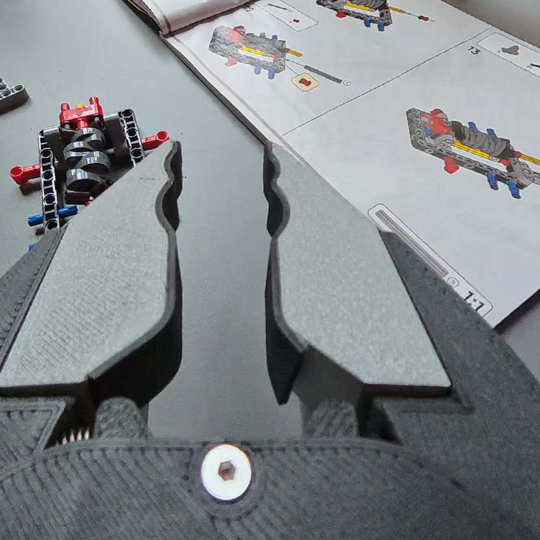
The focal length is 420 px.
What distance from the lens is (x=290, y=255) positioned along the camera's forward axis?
0.090 metres

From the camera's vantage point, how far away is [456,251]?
20.2 centimetres

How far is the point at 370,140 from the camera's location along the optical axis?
0.229 m

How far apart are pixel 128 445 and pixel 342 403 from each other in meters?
0.030

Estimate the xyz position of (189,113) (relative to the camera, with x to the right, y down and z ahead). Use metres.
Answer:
(-0.050, -0.098, 0.240)

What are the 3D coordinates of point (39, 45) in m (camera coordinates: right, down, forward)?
(-0.171, -0.167, 0.266)

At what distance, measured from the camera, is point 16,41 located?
0.266 m

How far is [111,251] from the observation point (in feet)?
0.282

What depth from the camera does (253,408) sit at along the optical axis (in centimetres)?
17.2

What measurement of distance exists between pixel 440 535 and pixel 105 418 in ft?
0.139

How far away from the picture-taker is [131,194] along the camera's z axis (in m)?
0.101

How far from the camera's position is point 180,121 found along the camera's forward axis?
237 mm

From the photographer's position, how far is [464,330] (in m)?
0.080

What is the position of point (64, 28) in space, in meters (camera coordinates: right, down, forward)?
(-0.159, -0.187, 0.276)
